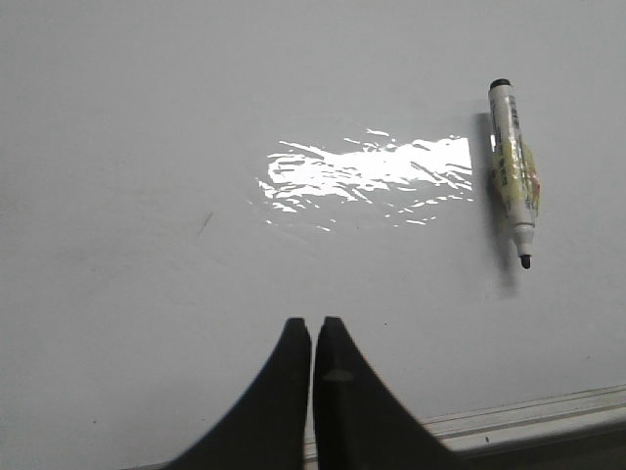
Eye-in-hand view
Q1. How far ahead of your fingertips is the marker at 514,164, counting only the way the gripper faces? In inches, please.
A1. About 7 in along the axis.

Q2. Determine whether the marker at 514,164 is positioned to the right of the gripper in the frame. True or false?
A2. true

